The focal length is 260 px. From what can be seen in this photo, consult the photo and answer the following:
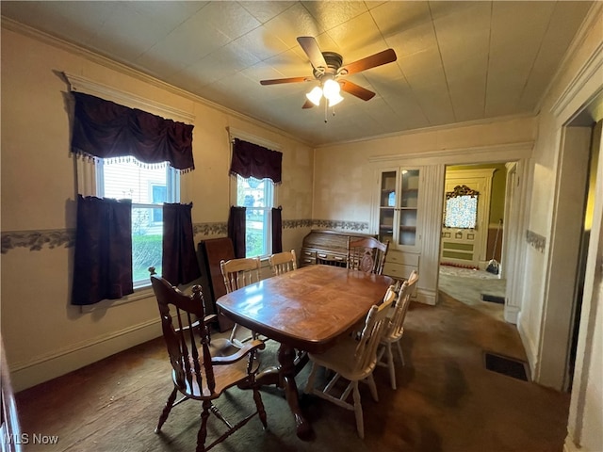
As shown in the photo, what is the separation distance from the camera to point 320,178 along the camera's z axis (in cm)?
478

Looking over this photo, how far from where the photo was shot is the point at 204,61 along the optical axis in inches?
84.5

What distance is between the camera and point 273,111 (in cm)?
321

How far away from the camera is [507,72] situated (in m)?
2.18

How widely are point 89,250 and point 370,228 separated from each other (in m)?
3.63

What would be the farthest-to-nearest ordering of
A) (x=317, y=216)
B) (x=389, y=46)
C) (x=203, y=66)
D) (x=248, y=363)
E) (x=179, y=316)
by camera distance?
(x=317, y=216) > (x=203, y=66) > (x=389, y=46) > (x=248, y=363) > (x=179, y=316)

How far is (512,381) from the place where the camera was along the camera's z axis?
2113 mm

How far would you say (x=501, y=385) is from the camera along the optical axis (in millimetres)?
2064

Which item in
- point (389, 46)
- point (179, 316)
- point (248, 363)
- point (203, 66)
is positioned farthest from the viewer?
point (203, 66)

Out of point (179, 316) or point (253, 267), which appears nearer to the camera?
point (179, 316)

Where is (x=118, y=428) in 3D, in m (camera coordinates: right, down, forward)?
(-1.13, 1.25, 1.58)

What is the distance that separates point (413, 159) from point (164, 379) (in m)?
4.00

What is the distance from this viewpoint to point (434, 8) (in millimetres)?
1503

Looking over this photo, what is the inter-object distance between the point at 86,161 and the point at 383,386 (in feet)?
9.80

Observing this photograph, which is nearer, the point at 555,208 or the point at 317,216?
the point at 555,208

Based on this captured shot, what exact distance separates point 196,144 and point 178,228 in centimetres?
97

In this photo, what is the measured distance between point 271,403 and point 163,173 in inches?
92.9

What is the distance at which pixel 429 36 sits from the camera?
174 centimetres

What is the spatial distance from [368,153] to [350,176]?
0.47 metres

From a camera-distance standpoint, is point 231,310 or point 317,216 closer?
point 231,310

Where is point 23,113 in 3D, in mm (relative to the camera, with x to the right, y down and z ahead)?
(-1944, -786, 1793)

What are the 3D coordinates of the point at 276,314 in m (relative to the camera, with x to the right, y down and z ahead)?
(-0.15, 0.54, 1.58)

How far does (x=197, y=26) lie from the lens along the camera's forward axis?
1716 mm
